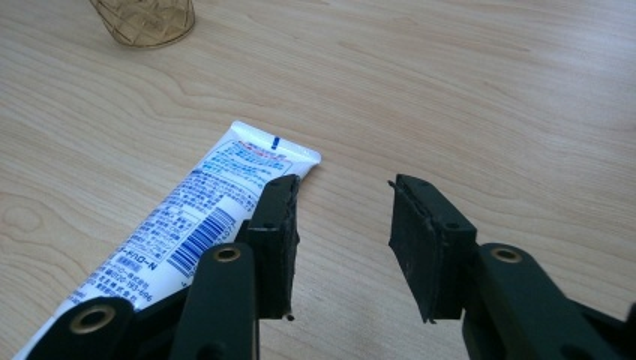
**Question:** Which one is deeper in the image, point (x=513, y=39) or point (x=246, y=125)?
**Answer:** Point (x=513, y=39)

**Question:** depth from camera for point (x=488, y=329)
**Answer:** 2.6 inches

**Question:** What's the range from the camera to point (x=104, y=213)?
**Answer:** 6.9 inches

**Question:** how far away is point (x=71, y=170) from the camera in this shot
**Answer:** 7.6 inches

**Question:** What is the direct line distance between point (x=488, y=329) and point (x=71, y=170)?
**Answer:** 8.8 inches

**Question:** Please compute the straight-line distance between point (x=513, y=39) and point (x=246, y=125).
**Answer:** 9.1 inches

